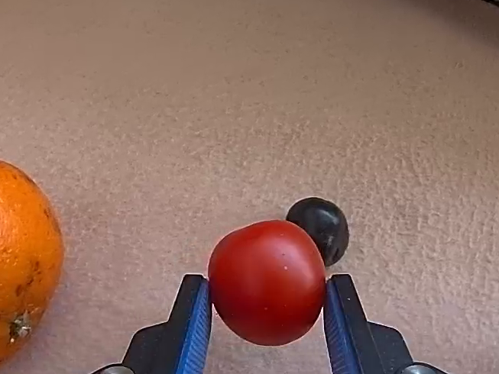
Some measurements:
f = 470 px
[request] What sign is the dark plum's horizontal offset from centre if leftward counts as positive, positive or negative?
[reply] negative
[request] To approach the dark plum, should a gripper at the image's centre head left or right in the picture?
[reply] right
